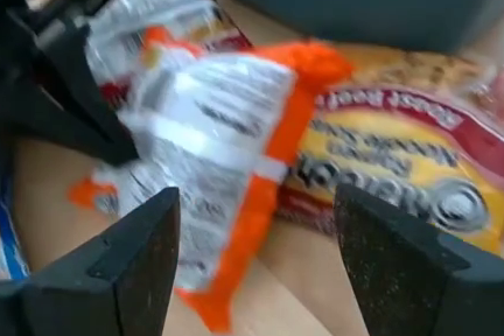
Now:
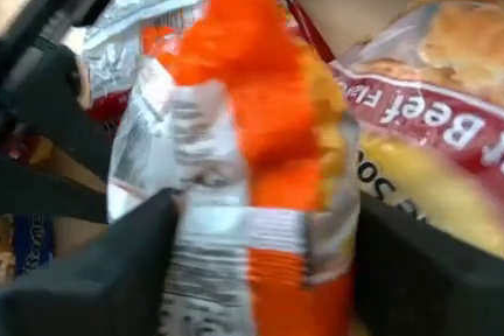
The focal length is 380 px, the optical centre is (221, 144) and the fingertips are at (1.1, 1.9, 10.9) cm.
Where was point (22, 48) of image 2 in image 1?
[53, 19]
